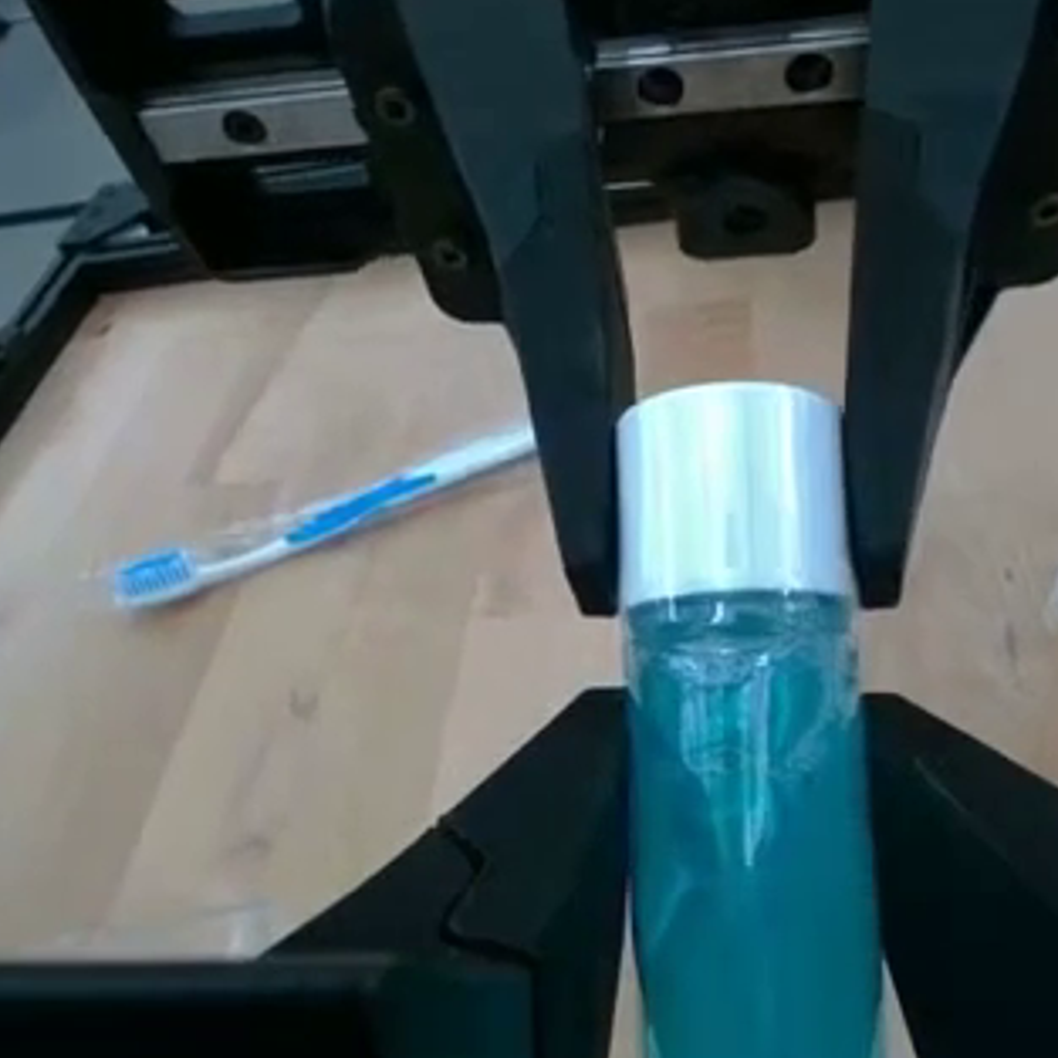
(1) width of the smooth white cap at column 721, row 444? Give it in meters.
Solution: 0.021m
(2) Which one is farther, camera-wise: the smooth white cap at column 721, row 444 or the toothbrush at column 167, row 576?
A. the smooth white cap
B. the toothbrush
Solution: B.
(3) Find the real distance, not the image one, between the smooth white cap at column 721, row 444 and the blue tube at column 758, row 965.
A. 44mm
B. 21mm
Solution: A.
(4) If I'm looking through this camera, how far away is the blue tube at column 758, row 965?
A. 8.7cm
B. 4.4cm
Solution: A.
